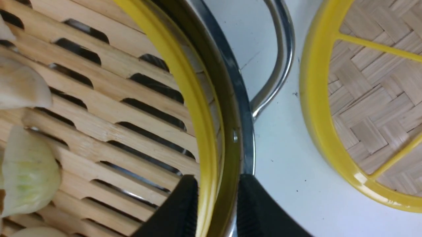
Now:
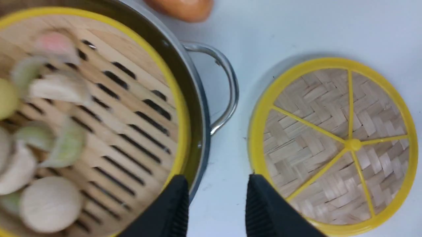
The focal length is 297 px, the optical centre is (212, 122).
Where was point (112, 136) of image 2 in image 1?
[98, 147]
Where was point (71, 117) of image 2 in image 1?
[27, 129]
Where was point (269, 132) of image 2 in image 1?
[337, 79]
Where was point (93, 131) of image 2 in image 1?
[67, 145]
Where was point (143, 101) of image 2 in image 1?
[131, 79]
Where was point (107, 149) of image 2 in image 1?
[95, 169]
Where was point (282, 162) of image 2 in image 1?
[363, 124]
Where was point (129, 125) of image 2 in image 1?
[118, 124]
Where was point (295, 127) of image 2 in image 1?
[381, 64]
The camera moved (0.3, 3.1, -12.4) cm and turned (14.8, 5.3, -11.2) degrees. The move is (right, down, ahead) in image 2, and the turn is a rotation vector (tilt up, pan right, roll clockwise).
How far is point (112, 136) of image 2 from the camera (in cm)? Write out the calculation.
Match in image 1: (98, 147)
Lens distortion: small
With the camera's turn undone = (98, 147) rotated by (-14.8, -5.3, 11.2) degrees = (48, 202)
Shift in y = 202 - 136 = 66 px
Pixels from centre = 202 - 122 = 80 px
Depth = (focal length × move down - pixels from centre × move ahead) / shift = (297 × 3.1 - 80 × (-12.4)) / 66 = (920.7 - (-992)) / 66 = 1912.7 / 66 = 29.0 cm
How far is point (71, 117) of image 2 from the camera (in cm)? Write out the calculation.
Match in image 1: (27, 129)
Lens distortion: small
With the camera's turn undone = (27, 129) rotated by (-14.8, -5.3, 11.2) degrees = (-24, 167)
Shift in x = -24 - 71 = -95 px
Pixels from centre = -24 - 212 = -236 px
Depth = (focal length × move right - pixels from centre × move ahead) / shift = (297 × 0.3 - (-236) × (-12.4)) / (-95) = (89.1 - 2926.4) / (-95) = -2837.3 / (-95) = 29.9 cm
